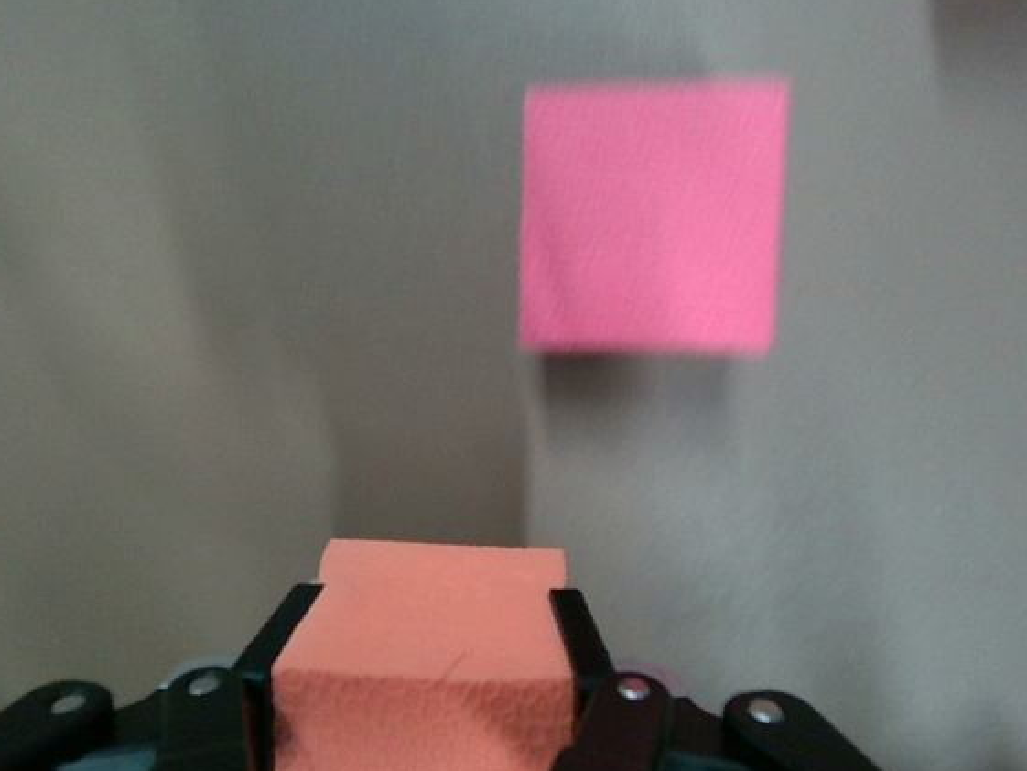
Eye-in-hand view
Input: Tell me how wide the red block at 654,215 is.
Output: 59 mm
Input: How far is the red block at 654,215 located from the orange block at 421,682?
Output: 111 mm
